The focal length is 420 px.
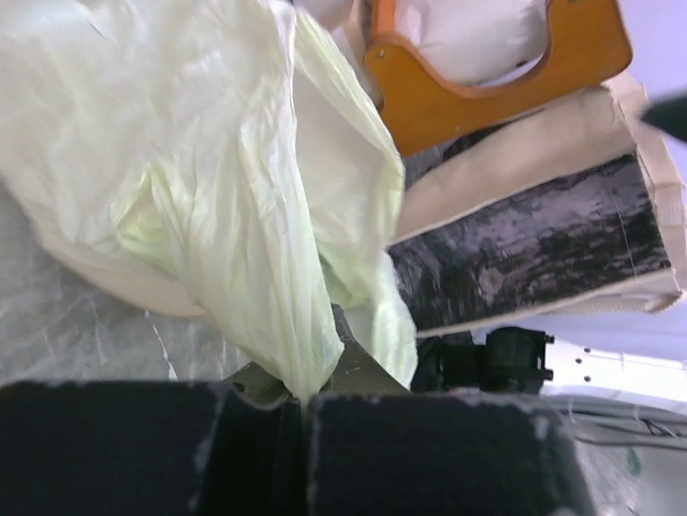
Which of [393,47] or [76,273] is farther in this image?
[393,47]

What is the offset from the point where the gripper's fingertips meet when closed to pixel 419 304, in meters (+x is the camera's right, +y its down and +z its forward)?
(0.098, 0.035, 0.351)

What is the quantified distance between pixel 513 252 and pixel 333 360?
1.285ft

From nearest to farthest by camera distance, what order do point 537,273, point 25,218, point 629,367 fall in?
point 25,218
point 537,273
point 629,367

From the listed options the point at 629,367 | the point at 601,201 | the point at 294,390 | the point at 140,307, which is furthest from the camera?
the point at 629,367

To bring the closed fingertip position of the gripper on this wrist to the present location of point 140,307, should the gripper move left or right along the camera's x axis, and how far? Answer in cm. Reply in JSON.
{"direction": "left", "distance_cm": 14.8}

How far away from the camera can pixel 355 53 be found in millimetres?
381

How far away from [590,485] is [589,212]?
0.643 metres

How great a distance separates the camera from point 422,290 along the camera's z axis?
49.9cm

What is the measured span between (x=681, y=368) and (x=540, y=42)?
1.322 feet

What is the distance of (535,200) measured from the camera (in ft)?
1.307

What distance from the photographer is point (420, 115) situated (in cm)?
41.0

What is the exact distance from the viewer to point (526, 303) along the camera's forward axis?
0.414 meters

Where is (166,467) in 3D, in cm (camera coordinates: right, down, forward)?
(-1.3, 1.5, 3.0)

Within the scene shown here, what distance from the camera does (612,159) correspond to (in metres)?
0.353

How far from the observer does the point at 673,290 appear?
1.210 feet

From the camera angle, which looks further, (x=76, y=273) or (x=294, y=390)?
(x=76, y=273)

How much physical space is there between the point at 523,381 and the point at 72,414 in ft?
1.788

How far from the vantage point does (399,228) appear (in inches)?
18.55

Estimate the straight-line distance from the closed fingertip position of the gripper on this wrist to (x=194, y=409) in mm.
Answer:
117

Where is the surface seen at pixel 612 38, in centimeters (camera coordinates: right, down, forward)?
(20.1, -16.6, 30.9)

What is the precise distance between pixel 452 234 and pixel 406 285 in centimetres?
8.9

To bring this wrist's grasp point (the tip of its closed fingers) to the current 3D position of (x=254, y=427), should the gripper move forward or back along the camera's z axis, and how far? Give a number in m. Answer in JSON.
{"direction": "back", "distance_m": 0.105}

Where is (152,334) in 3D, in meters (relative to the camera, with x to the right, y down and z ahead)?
(-0.146, 0.057, 0.323)

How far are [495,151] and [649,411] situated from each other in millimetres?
607

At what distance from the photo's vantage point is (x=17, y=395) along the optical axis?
0.034 metres

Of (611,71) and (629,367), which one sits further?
(629,367)
